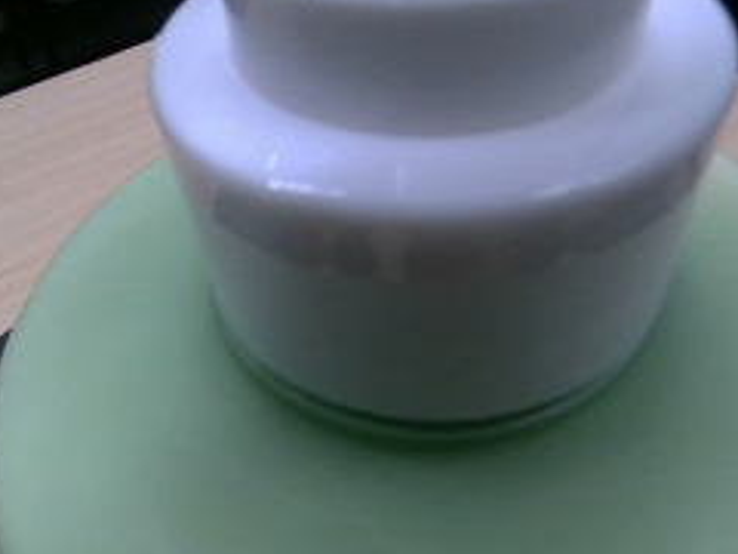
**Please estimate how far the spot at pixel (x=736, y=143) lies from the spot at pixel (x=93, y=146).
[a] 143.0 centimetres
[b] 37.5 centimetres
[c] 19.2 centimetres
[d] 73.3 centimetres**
[b]

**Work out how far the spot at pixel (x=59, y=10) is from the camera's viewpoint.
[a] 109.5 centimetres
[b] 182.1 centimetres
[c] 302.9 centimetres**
[a]

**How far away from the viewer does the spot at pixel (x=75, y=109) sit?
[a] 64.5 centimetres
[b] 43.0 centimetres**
[b]

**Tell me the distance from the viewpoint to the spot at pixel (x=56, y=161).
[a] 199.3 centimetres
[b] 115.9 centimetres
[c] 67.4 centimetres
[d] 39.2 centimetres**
[d]

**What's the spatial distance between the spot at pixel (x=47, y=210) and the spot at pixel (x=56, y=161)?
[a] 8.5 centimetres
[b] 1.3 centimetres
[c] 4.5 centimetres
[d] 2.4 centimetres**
[c]

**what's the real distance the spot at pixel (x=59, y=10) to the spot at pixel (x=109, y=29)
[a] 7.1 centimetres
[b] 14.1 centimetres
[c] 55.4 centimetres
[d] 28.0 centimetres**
[c]

